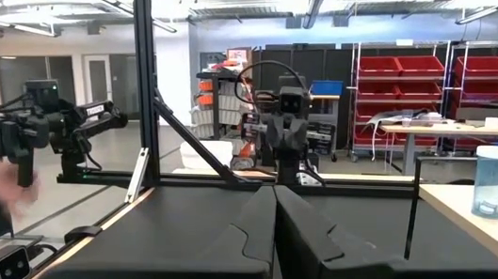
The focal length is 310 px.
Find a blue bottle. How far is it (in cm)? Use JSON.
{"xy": [495, 156], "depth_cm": 25.9}
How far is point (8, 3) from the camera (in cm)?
460.9
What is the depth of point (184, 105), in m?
5.349
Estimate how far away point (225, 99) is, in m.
2.854
